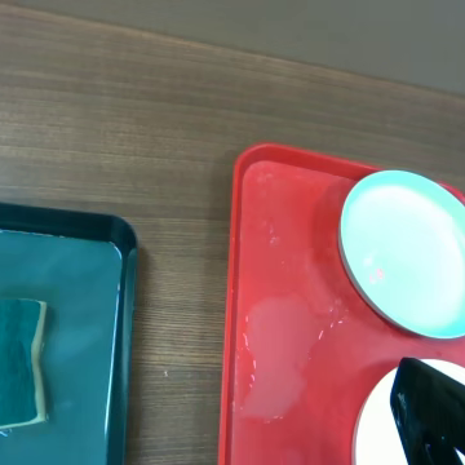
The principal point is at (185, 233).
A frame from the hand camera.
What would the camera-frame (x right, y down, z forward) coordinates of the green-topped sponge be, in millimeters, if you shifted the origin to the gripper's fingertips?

[-131, 31, 211]

